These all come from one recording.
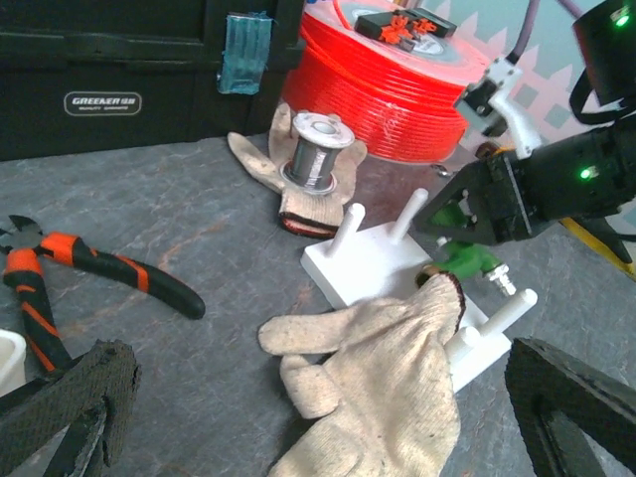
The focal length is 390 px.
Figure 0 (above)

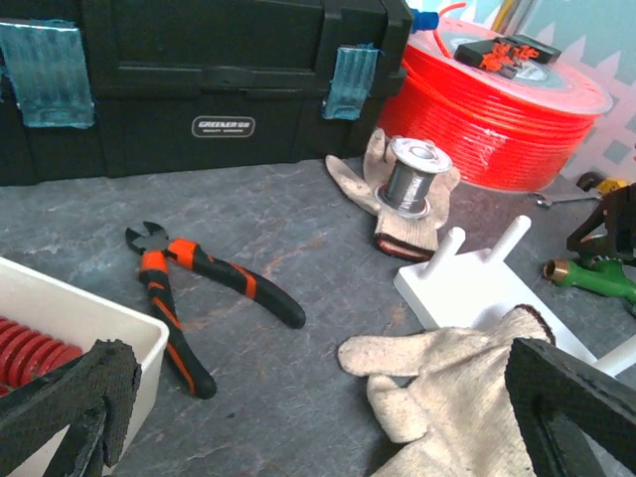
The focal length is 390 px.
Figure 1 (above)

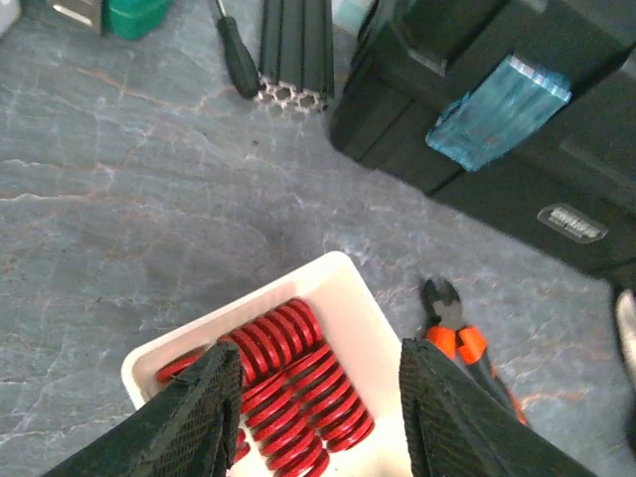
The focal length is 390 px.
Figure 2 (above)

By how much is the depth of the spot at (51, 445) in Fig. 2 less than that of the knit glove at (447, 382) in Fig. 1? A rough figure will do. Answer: 94 mm
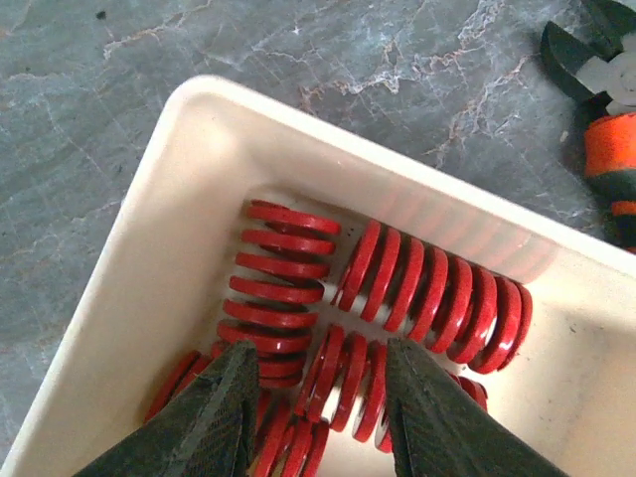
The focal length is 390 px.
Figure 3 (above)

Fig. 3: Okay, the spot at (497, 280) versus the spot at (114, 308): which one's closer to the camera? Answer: the spot at (114, 308)
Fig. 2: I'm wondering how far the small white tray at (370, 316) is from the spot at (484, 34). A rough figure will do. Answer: roughly 156 mm
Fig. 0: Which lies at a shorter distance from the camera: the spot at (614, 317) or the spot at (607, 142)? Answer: the spot at (607, 142)
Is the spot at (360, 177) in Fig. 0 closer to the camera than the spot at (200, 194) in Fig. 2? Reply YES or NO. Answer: NO
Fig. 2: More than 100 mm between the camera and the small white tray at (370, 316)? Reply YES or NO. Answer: YES
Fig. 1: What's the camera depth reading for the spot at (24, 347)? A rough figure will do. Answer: roughly 204 mm
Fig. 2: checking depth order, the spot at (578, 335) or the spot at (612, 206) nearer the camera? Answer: the spot at (612, 206)
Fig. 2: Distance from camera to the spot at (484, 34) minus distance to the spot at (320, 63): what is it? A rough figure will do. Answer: roughly -129 mm
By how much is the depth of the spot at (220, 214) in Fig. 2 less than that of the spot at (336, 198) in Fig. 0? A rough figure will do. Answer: 148 mm
